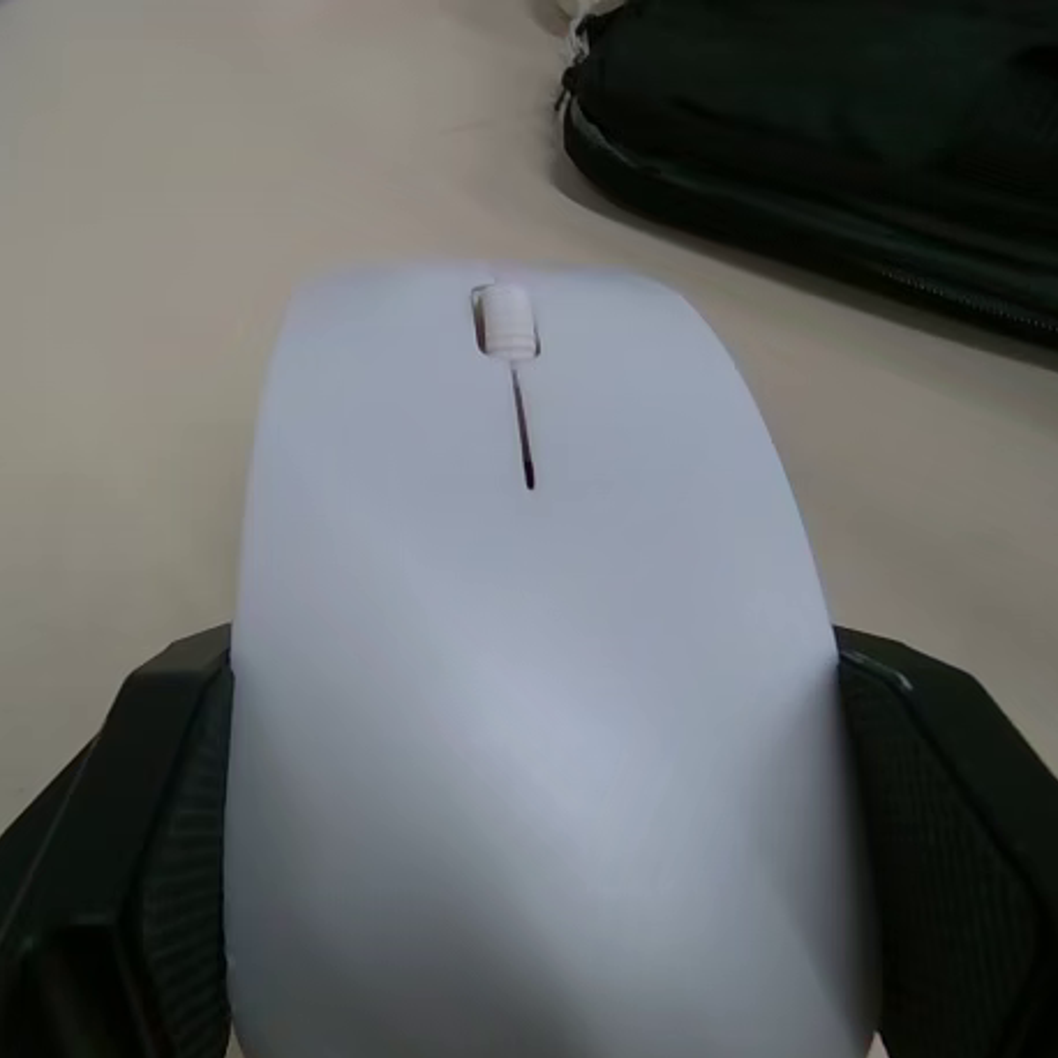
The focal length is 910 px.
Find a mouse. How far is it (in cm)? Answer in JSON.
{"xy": [544, 848], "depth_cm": 6.9}
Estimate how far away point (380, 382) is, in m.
0.101
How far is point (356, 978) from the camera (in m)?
0.069
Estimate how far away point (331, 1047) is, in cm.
6.9
